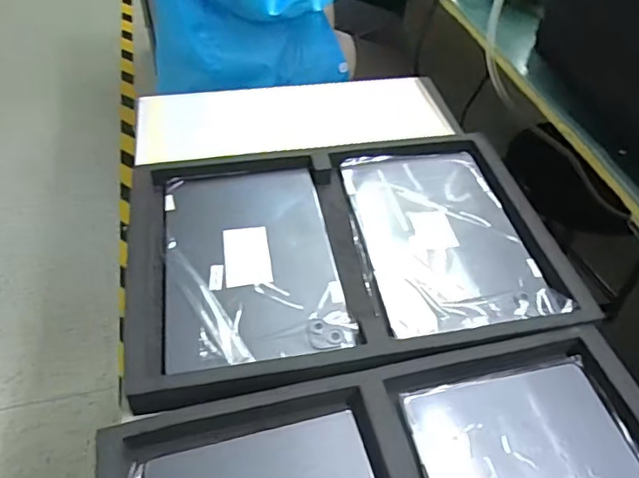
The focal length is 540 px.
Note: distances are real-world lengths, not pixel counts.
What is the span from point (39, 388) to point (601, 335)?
3.474 feet

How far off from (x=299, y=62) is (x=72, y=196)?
801 millimetres

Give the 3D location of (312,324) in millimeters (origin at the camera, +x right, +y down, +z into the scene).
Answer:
(-7, 78, 500)

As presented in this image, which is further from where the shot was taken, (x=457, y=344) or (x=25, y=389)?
(x=25, y=389)

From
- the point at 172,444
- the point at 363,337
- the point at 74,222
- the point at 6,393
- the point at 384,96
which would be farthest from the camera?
the point at 74,222

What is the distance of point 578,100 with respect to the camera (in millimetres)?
574

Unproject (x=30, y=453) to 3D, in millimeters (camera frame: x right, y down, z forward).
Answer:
(-540, 401, 1020)

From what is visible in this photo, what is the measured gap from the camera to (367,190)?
2.079 feet

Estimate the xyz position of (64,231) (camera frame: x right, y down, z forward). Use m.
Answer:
(-0.650, -0.019, 1.387)

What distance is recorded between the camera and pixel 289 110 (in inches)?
31.41

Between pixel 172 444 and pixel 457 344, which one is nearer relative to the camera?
pixel 172 444

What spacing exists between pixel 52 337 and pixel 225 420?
895 millimetres

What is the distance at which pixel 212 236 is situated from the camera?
565 mm

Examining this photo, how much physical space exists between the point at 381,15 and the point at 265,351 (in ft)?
3.059

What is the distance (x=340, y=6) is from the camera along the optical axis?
1.146 metres

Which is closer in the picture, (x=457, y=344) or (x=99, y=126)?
(x=457, y=344)

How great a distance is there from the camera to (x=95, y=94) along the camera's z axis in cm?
168.4

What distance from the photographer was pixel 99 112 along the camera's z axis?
5.413ft

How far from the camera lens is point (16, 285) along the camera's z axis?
50.28 inches

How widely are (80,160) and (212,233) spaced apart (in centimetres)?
115.5

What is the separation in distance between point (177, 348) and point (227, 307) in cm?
5.9

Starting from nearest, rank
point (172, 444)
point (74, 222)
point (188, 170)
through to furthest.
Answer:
1. point (172, 444)
2. point (188, 170)
3. point (74, 222)

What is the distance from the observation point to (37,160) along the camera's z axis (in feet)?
5.061
